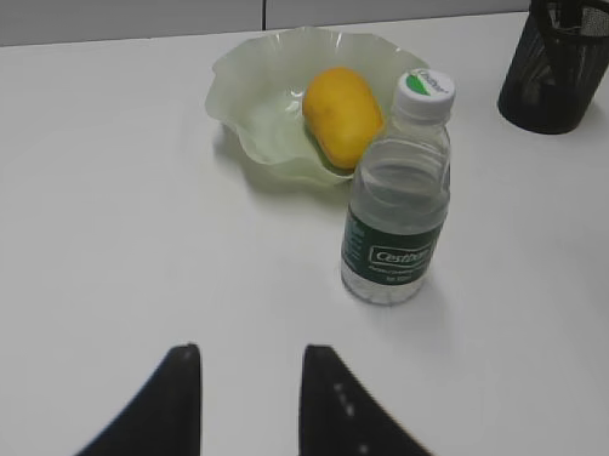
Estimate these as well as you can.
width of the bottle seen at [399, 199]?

5.8 centimeters.

